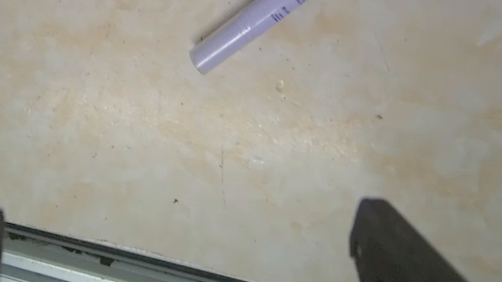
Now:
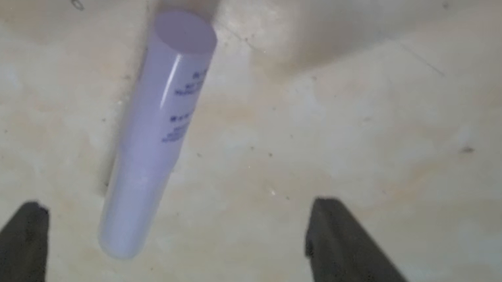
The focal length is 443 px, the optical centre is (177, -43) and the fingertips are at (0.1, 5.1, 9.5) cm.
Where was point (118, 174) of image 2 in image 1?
[213, 37]
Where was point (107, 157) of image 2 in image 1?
[215, 23]
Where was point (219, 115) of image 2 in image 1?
[283, 34]
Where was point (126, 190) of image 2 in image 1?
[208, 48]
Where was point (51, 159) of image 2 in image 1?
[185, 6]
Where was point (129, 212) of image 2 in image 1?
[200, 61]
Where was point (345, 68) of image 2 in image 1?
[352, 43]
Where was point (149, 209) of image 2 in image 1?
[211, 66]
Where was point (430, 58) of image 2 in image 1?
[387, 59]
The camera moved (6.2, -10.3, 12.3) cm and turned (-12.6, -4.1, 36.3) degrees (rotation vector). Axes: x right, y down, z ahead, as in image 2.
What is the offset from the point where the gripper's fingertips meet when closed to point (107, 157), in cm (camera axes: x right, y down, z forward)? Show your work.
In image 1: (215, 23)
Lens distortion: small
Corrected for the turn = (215, 23) rotated by (12.6, 4.1, -36.3) degrees = (247, -114)
Disparity in y = -114 - 157 = -271 px
Pixels from centre = -114 - (-43) = -71 px
Depth = (focal length * move down - pixels from centre * move ahead) / disparity = (443 * (-10.3) - (-71) * 12.3) / (-271) = (-4562.9 - (-873.3)) / (-271) = -3689.6 / (-271) = 13.6 cm
Right of the camera ~ -2.1 cm
Down from the camera ~ 5.7 cm
Offset = (right, down, depth) - fingertips = (-2.1, 5.7, 13.6) - (0.1, 5.1, 9.5) = (-2.2, 0.6, 4.1) cm
Between the fingers? no
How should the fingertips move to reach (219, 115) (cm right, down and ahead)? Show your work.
In image 1: (283, 34)
Lens distortion: small
Corrected for the turn = (283, 34) rotated by (12.6, 4.1, -36.3) degrees = (311, -147)
Disparity in y = -147 - 115 = -262 px
Pixels from centre = -147 - (-43) = -104 px
Depth = (focal length * move down - pixels from centre * move ahead) / disparity = (443 * (-10.3) - (-104) * 12.3) / (-262) = (-4562.9 - (-1279.2)) / (-262) = -3283.7 / (-262) = 12.5 cm
Right of the camera ~ 1.2 cm
Down from the camera ~ 4.1 cm
Offset = (right, down, depth) - fingertips = (1.2, 4.1, 12.5) - (0.1, 5.1, 9.5) = (1.1, -1.0, 3.0) cm
Between the fingers? no
